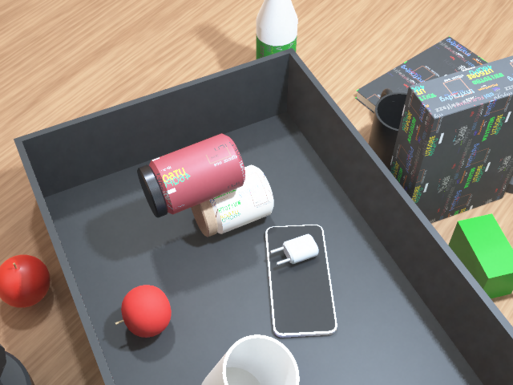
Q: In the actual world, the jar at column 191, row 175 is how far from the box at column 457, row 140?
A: 31.5 cm
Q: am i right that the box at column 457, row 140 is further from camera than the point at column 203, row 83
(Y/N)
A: N
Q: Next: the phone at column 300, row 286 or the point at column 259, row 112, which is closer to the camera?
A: the phone at column 300, row 286
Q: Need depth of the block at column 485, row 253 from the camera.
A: 85.6 cm
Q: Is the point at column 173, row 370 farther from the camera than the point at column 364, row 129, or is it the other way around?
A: the point at column 364, row 129
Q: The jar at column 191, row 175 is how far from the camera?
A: 82.8 cm
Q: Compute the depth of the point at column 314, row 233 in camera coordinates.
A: 93.0 cm
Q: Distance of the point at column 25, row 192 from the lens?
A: 98.5 cm
